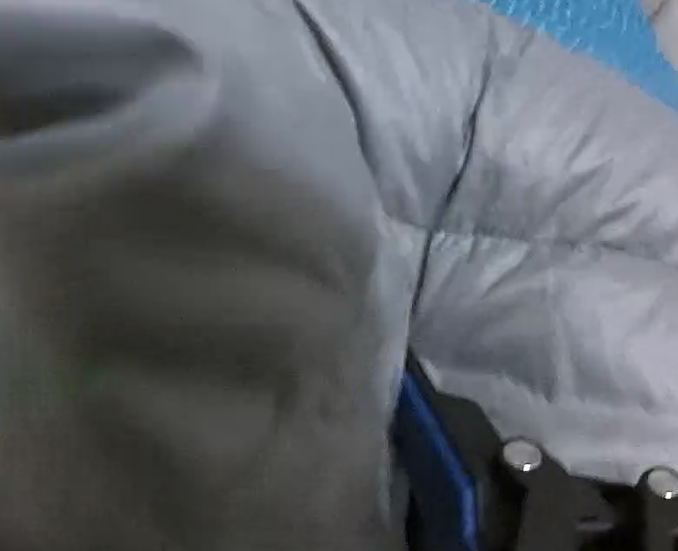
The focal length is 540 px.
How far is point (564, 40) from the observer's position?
310 mm

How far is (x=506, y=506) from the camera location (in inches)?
2.97

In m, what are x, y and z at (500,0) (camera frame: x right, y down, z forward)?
(0.112, -0.169, 0.300)

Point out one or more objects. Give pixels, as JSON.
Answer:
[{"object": "grey padded jacket", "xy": [514, 191]}]

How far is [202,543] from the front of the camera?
0.081 meters

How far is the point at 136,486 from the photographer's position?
7.8cm

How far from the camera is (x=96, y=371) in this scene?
0.077 meters

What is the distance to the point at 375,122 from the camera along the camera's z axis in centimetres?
12.2

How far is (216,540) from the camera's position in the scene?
0.082m

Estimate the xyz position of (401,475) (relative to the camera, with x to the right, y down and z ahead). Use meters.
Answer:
(0.013, 0.039, 0.098)

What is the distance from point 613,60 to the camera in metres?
0.326

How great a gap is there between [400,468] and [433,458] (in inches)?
0.53

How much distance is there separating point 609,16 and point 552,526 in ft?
1.386
